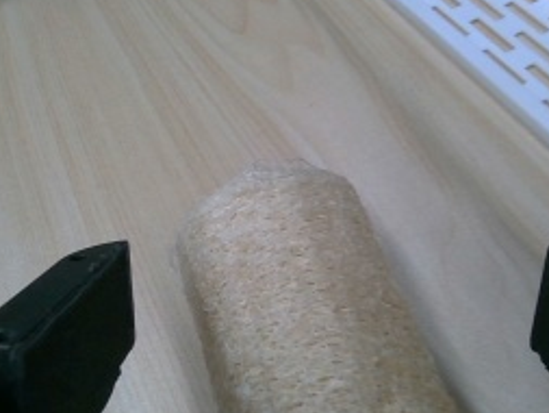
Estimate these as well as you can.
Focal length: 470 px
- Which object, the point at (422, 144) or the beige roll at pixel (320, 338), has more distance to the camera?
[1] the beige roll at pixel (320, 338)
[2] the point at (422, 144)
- [2] the point at (422, 144)
